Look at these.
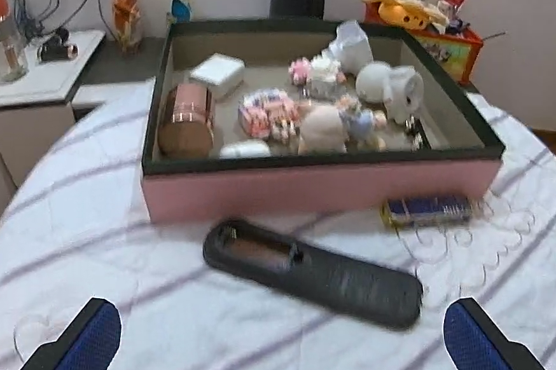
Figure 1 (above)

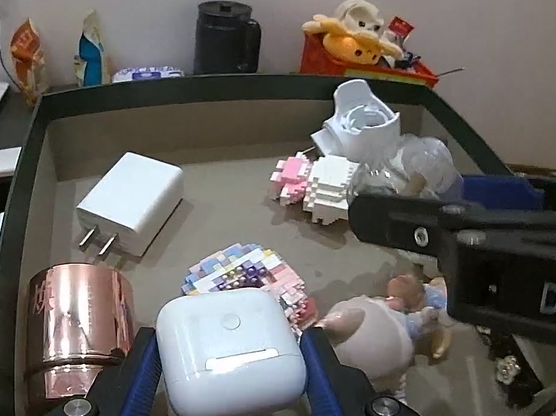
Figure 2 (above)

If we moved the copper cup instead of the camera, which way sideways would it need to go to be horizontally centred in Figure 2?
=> right
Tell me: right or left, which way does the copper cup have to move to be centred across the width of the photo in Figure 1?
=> right
